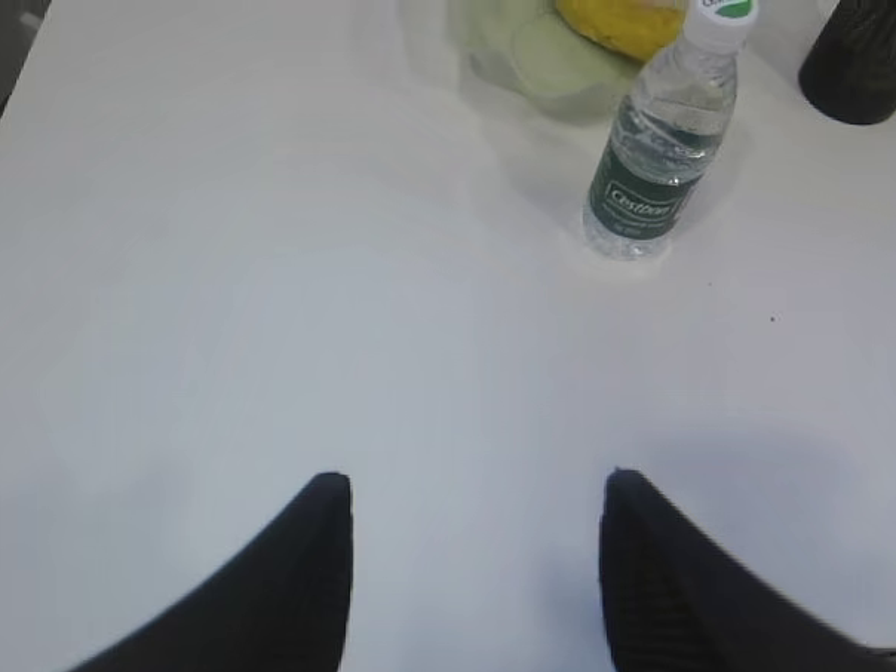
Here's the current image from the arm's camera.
In the direction the gripper is pointing, how far off is the bottle at (x=672, y=119)?
about 29.8 centimeters

Q: in the tool frame, how should the end effector translate to align with the bottle at (x=672, y=119)?
10.6 centimeters to the right; 3.9 centimeters up

